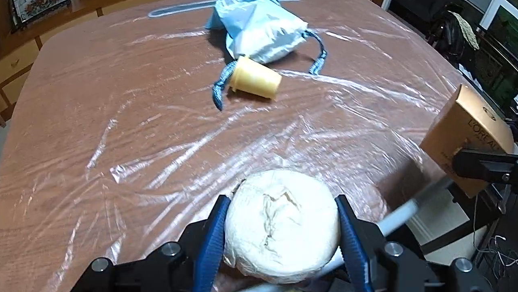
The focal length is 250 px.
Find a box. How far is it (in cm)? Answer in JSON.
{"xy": [469, 138], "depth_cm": 12.4}
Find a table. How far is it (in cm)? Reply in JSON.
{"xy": [121, 122], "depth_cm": 19.0}
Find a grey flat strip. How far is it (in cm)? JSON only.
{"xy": [186, 7], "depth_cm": 33.7}
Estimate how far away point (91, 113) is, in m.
0.190
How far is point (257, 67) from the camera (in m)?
0.214
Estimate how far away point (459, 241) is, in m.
0.949
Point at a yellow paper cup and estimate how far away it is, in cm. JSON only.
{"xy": [257, 79], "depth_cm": 21.2}
